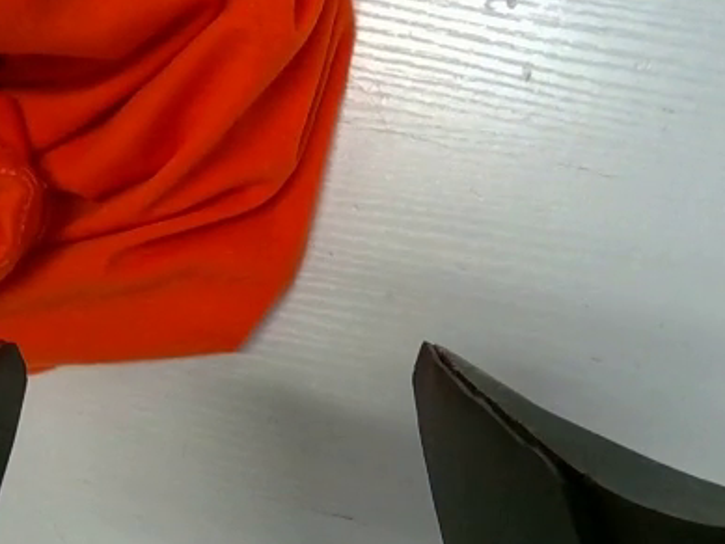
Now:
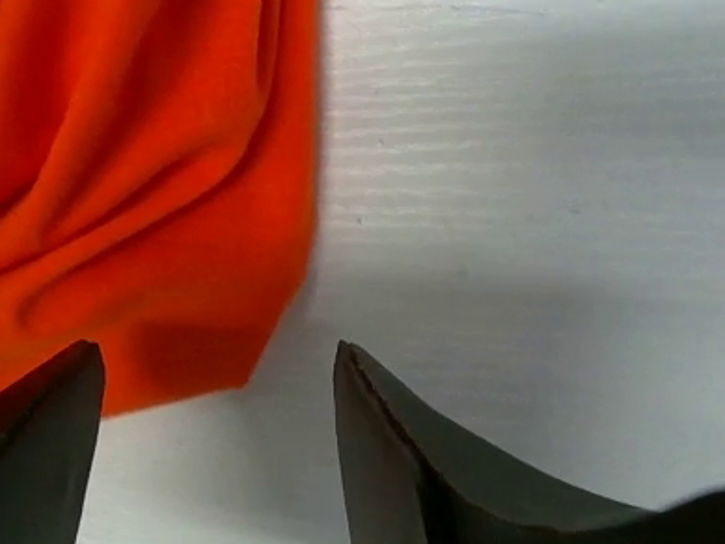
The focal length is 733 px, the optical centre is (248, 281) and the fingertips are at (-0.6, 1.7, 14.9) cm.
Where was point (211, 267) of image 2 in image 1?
[237, 260]
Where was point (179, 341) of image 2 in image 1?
[202, 309]
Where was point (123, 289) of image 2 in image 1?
[180, 262]
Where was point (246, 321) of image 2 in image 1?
[248, 304]
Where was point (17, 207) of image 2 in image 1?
[121, 196]
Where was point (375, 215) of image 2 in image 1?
[342, 251]
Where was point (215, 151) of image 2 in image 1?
[261, 186]
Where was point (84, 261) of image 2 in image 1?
[160, 237]
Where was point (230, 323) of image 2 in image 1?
[237, 303]
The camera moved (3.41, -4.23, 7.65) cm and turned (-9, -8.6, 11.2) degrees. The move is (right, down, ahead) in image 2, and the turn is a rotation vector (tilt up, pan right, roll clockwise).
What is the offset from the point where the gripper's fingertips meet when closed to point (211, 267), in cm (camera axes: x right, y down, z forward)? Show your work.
Match in image 1: (237, 260)
Lens distortion: small
Corrected for the turn = (237, 260) rotated by (9, 8.6, -11.2) degrees = (332, 135)
Parallax in y = 135 - 267 = -132 px
Pixels from centre = 135 - 281 = -146 px
Depth = (focal length × move down - pixels from centre × move ahead) / parallax = (733 × (-4.23) - (-146) × 7.65) / (-132) = (-3100.59 - (-1116.9)) / (-132) = -1983.69 / (-132) = 15.0 cm
Right of the camera = (x - centre x) × depth / focal length = (211 - 248) × 15.0 / 733 = -0.8 cm
Down from the camera = (y - centre y) × depth / focal length = (267 - 281) × 15.0 / 733 = -0.3 cm
From the fingertips = (right, down, depth) - fingertips = (-0.8, -0.3, 15.0) - (-0.6, 1.7, 14.9) = (-0.2, -2.0, 0.1) cm
Would closing now pinch that exact spot? no
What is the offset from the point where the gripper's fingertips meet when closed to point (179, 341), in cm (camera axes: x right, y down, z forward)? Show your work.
Match in image 1: (202, 309)
Lens distortion: small
Corrected for the turn = (202, 309) rotated by (9, 8.6, -11.2) degrees = (307, 192)
Parallax in y = 192 - 341 = -149 px
Pixels from centre = 192 - 281 = -89 px
Depth = (focal length × move down - pixels from centre × move ahead) / parallax = (733 × (-4.23) - (-89) × 7.65) / (-149) = (-3100.59 - (-680.85)) / (-149) = -2419.74 / (-149) = 16.2 cm
Right of the camera = (x - centre x) × depth / focal length = (179 - 248) × 16.2 / 733 = -1.5 cm
Down from the camera = (y - centre y) × depth / focal length = (341 - 281) × 16.2 / 733 = 1.3 cm
From the fingertips = (right, down, depth) - fingertips = (-1.5, 1.3, 16.2) - (-0.6, 1.7, 14.9) = (-0.9, -0.4, 1.3) cm
Would closing now pinch that exact spot? maybe
